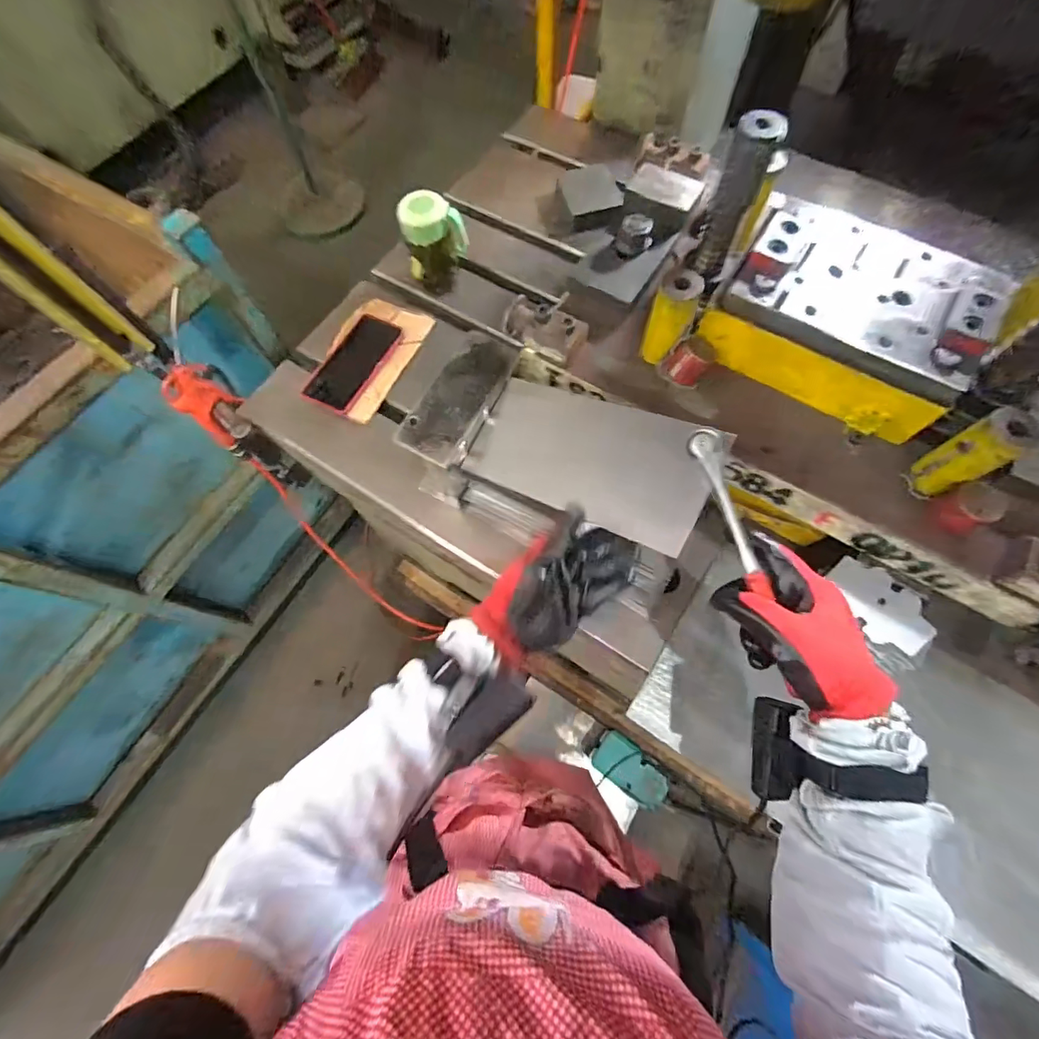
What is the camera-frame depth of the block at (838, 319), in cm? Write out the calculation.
Edge pixels: (740, 264), (975, 380)
True size across the line of sight ≈ 26.5 cm
Apparent size = sqrt((975 - 740)^2 + (380 - 264)^2) = 262 px
Focal length ≈ 490 px
Distance from the camera = focal length * true size / apparent size = 490 * 26.5 / 262 = 49.6 cm
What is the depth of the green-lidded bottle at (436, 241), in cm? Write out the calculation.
Edge pixels: (420, 189), (449, 291)
True size across the line of sight ≈ 15.5 cm
Apparent size = sqrt((449 - 420)^2 + (291 - 189)^2) = 106 px
Distance from the camera = focal length * true size / apparent size = 490 * 15.5 / 106 = 71.7 cm
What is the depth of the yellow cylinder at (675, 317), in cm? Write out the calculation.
Edge pixels: (687, 269), (652, 365)
True size across the line of sight ≈ 10.5 cm
Apparent size = sqrt((687 - 652)^2 + (365 - 269)^2) = 102 px
Distance from the camera = focal length * true size / apparent size = 490 * 10.5 / 102 = 50.4 cm
